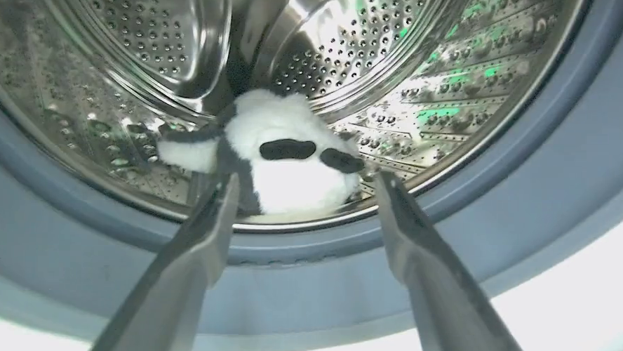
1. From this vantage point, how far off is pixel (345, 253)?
Around 24.6 centimetres
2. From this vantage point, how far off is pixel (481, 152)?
Around 23.4 centimetres
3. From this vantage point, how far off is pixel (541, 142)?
Around 20.8 centimetres
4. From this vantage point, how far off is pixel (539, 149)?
Around 20.6 centimetres
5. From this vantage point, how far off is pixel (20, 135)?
Around 14.6 centimetres
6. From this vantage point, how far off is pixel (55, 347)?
Around 16.9 centimetres
